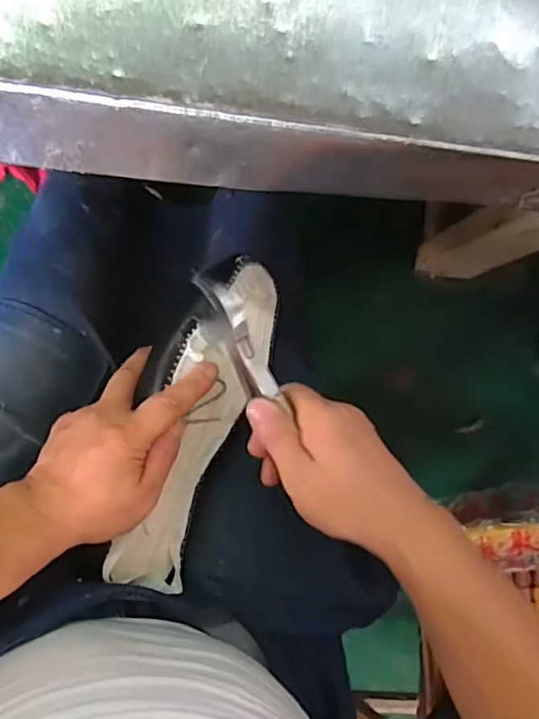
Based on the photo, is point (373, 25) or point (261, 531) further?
point (261, 531)

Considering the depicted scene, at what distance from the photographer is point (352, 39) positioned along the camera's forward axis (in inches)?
13.38

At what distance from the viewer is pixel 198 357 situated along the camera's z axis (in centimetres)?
40.6

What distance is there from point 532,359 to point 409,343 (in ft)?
0.78

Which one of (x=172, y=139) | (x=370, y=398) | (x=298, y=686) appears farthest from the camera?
(x=370, y=398)

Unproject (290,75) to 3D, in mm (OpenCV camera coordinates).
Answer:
(8, -148, 331)

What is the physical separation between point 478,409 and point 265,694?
0.81 meters

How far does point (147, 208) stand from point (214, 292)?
0.26 m

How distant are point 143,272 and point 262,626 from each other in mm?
361

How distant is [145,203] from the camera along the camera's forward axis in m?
0.59

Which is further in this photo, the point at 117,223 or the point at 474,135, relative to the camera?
the point at 117,223

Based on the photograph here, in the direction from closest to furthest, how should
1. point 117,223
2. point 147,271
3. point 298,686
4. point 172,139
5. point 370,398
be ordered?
point 172,139, point 298,686, point 117,223, point 147,271, point 370,398

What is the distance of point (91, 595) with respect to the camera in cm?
36.3

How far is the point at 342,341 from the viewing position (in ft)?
3.22

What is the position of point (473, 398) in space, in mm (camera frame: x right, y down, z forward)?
(347, 78, 1080)

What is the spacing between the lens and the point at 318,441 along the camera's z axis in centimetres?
36.3

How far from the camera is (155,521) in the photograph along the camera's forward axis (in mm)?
419

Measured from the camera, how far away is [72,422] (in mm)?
386

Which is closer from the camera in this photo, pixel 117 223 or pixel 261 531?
pixel 261 531

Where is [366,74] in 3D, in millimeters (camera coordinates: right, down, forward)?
(48, -149, 338)

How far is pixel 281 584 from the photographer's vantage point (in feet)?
1.43

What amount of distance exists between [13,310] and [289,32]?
27.7 cm

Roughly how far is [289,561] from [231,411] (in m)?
0.12
